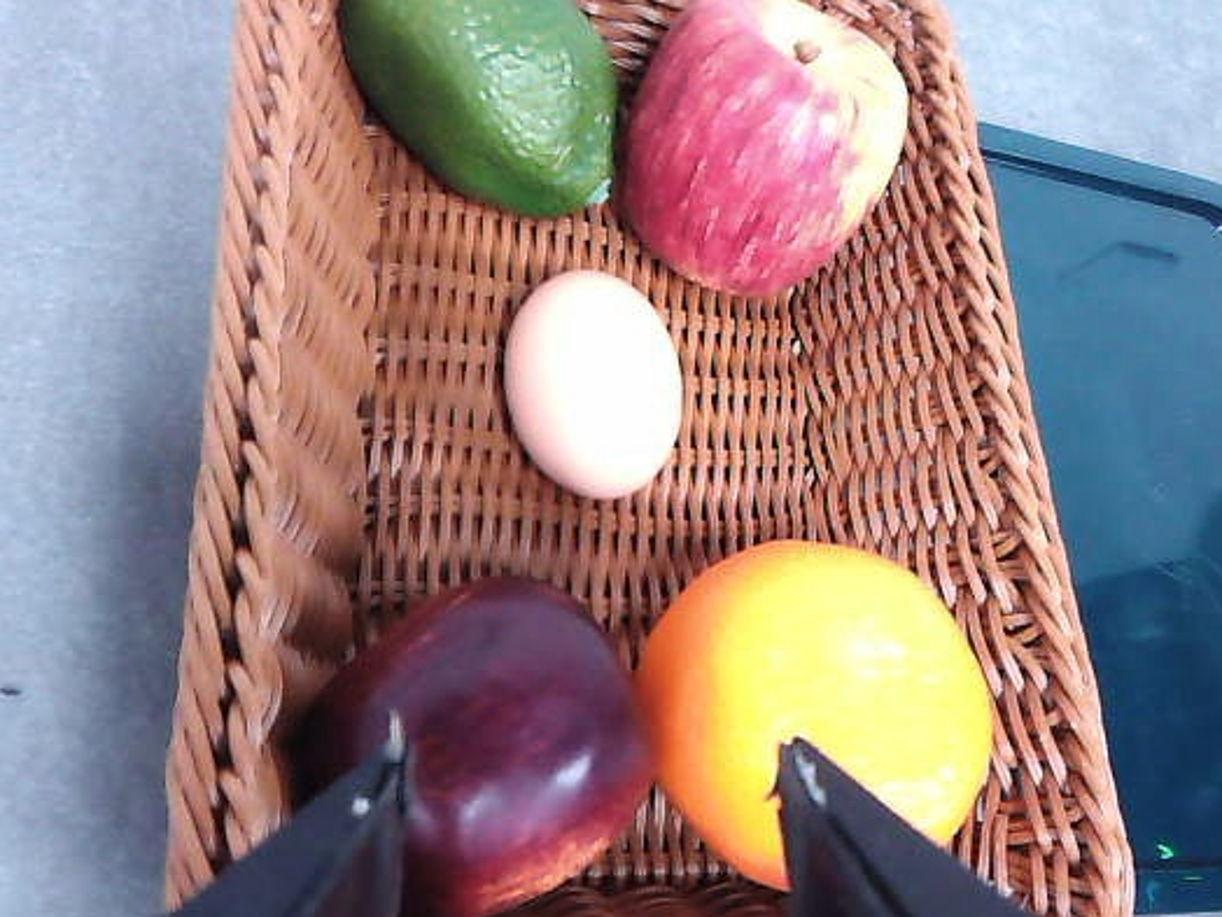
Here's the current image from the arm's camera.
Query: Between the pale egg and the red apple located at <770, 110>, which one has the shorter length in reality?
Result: The pale egg
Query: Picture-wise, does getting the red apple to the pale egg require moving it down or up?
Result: Down
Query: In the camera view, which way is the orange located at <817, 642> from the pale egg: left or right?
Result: Right
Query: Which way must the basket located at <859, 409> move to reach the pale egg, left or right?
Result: Left
